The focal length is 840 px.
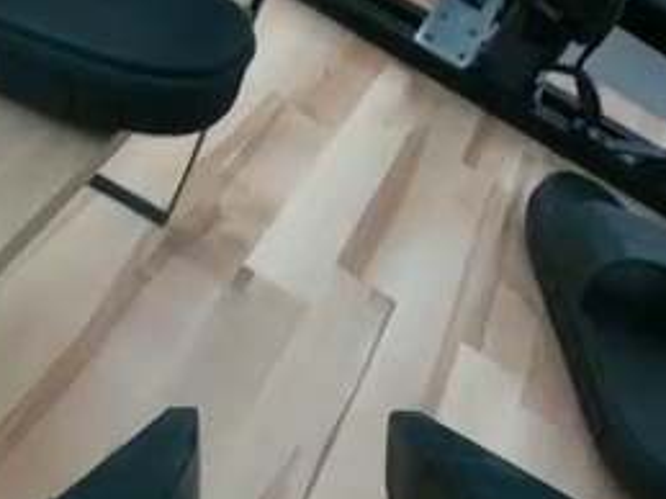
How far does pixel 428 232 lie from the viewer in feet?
1.858

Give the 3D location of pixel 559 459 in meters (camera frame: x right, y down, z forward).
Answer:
(0.122, 0.116, 0.470)

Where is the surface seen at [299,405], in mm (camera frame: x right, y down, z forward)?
(-17, 78, 413)

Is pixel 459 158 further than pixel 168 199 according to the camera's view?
Yes

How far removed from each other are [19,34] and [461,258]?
0.380 meters

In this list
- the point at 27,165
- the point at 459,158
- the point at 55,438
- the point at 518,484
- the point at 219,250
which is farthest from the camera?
the point at 459,158

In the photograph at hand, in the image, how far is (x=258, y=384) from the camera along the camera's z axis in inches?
16.08

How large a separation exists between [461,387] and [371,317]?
0.063 m

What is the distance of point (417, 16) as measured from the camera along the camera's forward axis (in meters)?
0.746

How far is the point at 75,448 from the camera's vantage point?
338mm

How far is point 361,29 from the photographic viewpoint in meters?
0.720

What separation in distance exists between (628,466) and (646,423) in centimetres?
2.9

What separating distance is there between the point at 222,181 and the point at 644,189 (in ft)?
1.241

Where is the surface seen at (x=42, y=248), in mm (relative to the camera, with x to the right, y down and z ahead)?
(-147, -1, 406)

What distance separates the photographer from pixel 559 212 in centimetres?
60.0

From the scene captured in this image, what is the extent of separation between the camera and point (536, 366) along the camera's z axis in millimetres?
518

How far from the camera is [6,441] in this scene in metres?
0.325

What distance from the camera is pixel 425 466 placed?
88mm

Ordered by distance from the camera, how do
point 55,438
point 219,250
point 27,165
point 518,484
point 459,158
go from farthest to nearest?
point 459,158
point 219,250
point 55,438
point 27,165
point 518,484

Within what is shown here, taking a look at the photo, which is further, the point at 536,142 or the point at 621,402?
the point at 536,142

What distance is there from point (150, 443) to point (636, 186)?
0.683 metres

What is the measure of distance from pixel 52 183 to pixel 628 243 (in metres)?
0.412

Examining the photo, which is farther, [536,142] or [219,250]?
[536,142]
